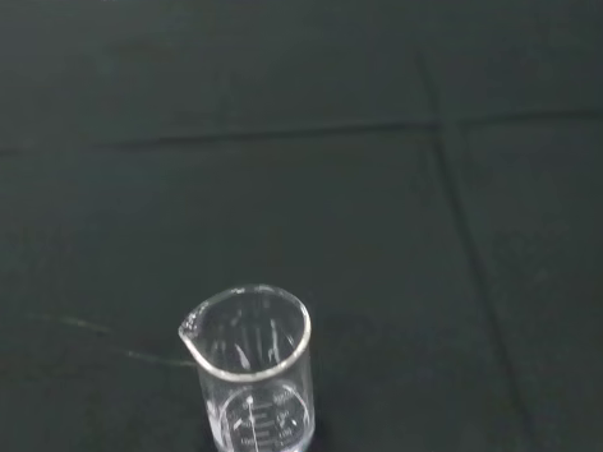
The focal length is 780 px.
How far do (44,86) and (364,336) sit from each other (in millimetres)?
460

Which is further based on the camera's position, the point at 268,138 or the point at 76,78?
the point at 76,78

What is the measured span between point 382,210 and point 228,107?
0.212 meters

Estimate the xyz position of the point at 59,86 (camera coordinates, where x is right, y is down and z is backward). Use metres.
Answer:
(-0.247, -0.143, -0.807)

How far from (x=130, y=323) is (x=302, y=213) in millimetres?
165

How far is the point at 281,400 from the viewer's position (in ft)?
1.458

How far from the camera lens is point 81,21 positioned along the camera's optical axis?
908mm

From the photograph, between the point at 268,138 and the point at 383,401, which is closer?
the point at 383,401

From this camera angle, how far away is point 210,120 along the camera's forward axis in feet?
2.457

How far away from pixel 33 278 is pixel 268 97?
29.2 cm

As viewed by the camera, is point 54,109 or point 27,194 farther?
point 54,109

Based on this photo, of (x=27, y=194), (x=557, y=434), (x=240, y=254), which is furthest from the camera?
(x=27, y=194)

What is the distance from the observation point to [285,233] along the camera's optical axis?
0.627 metres

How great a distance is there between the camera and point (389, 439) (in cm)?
48.6

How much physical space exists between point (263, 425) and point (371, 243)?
20.5 cm

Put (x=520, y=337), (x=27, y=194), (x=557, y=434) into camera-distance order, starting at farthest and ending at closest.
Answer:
1. (x=27, y=194)
2. (x=520, y=337)
3. (x=557, y=434)

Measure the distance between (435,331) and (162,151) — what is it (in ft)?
1.029

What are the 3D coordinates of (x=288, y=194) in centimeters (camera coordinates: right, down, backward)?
(-1.1, -2.7, -66.3)

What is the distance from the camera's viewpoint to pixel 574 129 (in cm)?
70.5

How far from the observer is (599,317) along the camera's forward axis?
0.546m

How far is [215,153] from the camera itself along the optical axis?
710 mm

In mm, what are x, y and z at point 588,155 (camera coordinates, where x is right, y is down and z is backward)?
(251, -62, -678)

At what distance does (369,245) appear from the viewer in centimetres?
61.2
